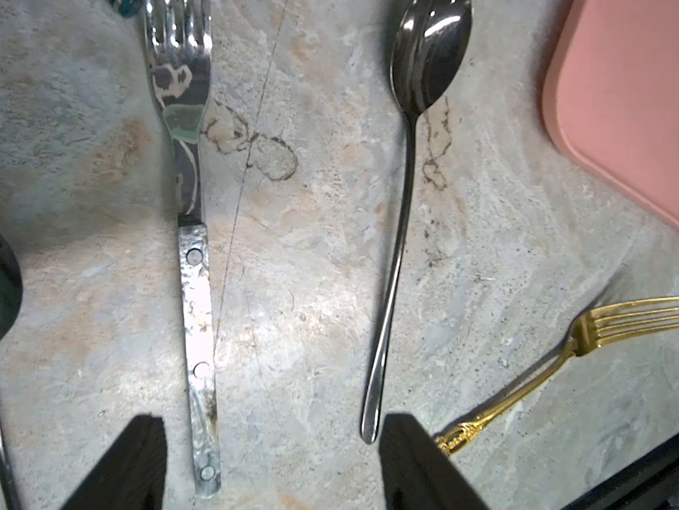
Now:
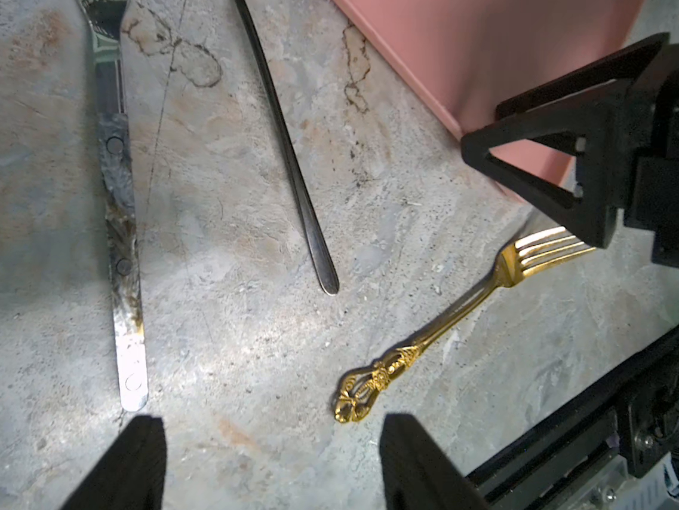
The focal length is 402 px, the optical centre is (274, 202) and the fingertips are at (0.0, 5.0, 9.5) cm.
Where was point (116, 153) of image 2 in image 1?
[195, 264]
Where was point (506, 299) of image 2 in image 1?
[576, 367]
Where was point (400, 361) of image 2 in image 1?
[462, 436]
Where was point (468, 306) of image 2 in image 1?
[538, 378]
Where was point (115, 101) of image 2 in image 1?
[194, 210]
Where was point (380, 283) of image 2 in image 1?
[446, 360]
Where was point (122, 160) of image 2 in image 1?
[201, 270]
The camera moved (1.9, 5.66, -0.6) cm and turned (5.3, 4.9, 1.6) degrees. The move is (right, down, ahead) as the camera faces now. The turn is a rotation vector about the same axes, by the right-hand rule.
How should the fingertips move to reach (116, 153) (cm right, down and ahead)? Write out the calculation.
Match in image 1: (195, 264)
Lens distortion: small
With the camera's turn undone = (195, 264) rotated by (-5.3, -4.9, -1.6) degrees = (159, 307)
Shift in y = 307 - 153 = 154 px
Pixels from centre = 307 - 202 = 105 px
Depth = (focal length * move down - pixels from centre * move ahead) / shift = (402 * 5.66 - 105 * (-0.6)) / 154 = (2275.32 - (-63)) / 154 = 2338.32 / 154 = 15.2 cm
Right of the camera: about -6.0 cm
Down from the camera: about -1.7 cm
From the fingertips = (right, down, depth) - fingertips = (-6.0, -1.7, 15.2) - (0.0, 5.0, 9.5) = (-6.0, -6.7, 5.7) cm
Is that point where the fingertips would close? no
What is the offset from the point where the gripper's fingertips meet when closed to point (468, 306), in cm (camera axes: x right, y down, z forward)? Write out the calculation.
Match in image 1: (538, 378)
Lens distortion: small
With the camera's turn undone = (538, 378) rotated by (-5.3, -4.9, -1.6) degrees = (507, 407)
Shift in y = 407 - 306 = 101 px
Pixels from centre = 407 - 202 = 205 px
Depth = (focal length * move down - pixels from centre * move ahead) / shift = (402 * 5.66 - 205 * (-0.6)) / 101 = (2275.32 - (-123)) / 101 = 2398.32 / 101 = 23.7 cm
Right of the camera: about 11.5 cm
Down from the camera: about 5.8 cm
From the fingertips = (right, down, depth) - fingertips = (11.5, 5.8, 23.7) - (0.0, 5.0, 9.5) = (11.5, 0.8, 14.2) cm
Is that point where the fingertips would close? no
